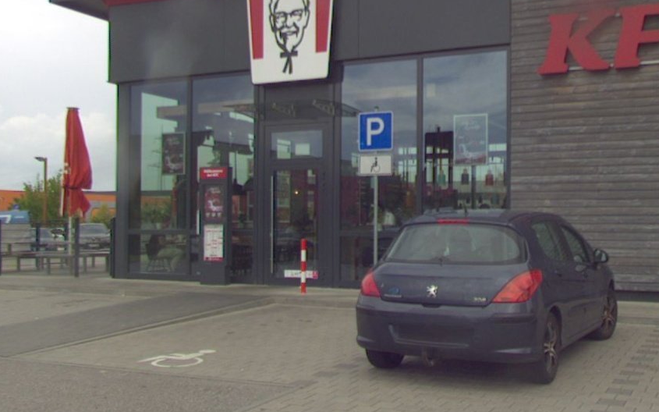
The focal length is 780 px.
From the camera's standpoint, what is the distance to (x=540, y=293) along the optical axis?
20.4 feet

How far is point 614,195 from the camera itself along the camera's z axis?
11812 mm

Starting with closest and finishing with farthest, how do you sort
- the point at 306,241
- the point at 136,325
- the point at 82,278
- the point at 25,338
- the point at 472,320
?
the point at 472,320, the point at 25,338, the point at 136,325, the point at 306,241, the point at 82,278

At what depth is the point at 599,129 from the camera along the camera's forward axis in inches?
469

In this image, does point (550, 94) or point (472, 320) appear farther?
point (550, 94)

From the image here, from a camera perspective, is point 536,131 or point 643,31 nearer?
point 643,31

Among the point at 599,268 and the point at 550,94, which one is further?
the point at 550,94

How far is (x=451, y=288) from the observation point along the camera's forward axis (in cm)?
644

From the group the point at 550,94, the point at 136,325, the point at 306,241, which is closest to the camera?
the point at 136,325

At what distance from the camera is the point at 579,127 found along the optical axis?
12070 mm

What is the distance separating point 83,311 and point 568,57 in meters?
8.43

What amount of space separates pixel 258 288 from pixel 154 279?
2.67 m

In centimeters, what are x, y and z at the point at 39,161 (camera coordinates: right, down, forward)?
(-1883, -279, 5223)

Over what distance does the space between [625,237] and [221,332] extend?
20.5 feet

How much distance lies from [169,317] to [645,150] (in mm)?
7441

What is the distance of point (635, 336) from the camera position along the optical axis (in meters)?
8.97

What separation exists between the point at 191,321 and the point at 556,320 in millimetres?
6205

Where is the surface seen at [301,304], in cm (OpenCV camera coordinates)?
(-43, 154, 1251)

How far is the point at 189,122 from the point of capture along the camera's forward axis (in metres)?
16.0

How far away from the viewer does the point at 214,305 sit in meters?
12.4

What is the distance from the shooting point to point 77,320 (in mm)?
10896

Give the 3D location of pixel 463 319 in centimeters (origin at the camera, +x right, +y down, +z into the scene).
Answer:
(111, 91, 632)

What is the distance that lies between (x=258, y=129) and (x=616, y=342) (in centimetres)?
846
